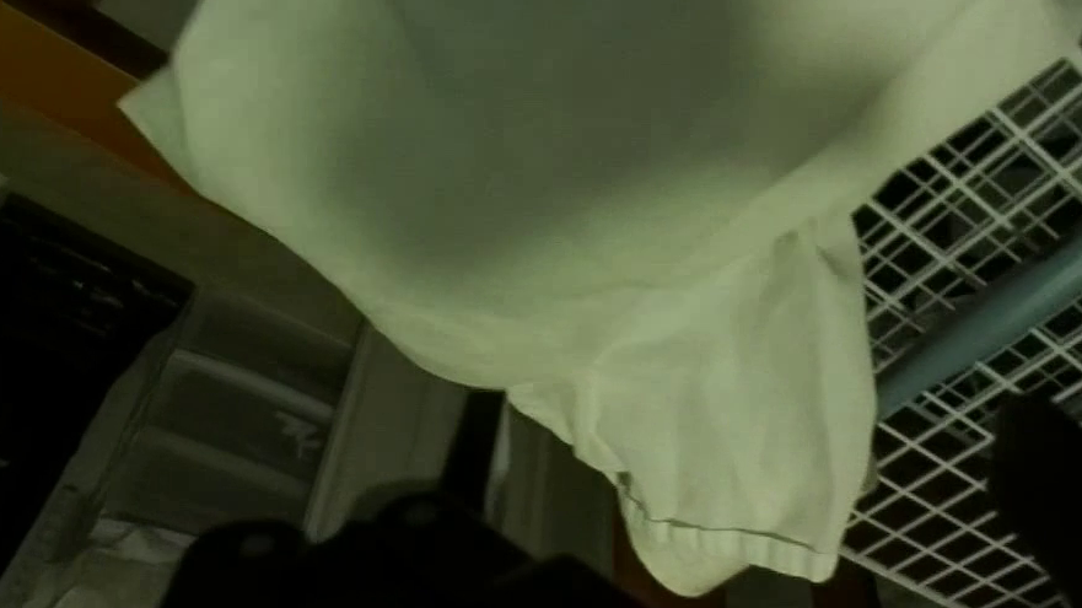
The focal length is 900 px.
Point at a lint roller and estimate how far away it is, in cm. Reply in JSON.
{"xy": [1001, 316], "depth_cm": 34.0}
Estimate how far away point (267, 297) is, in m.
1.942
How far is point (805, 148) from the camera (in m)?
0.296
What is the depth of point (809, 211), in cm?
31.2
